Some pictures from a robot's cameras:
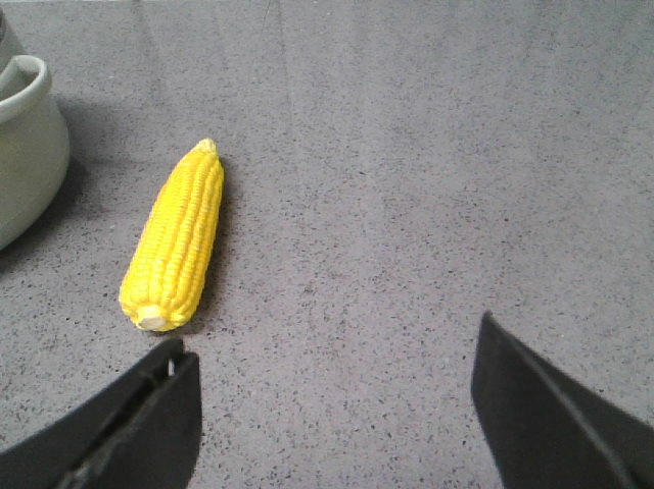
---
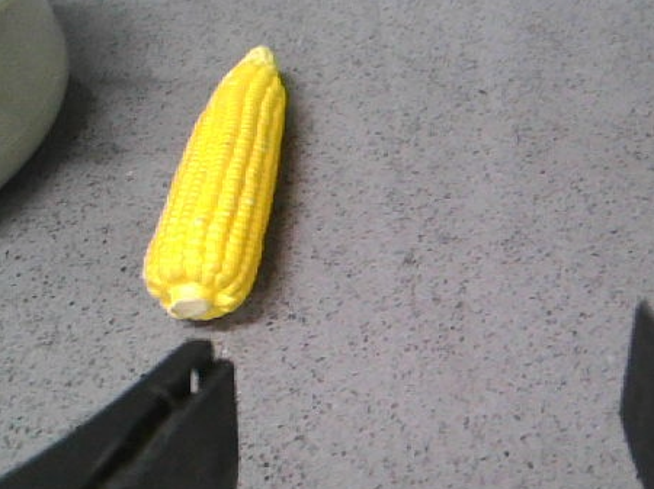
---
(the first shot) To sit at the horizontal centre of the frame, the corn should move right.
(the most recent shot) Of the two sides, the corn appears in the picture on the left.
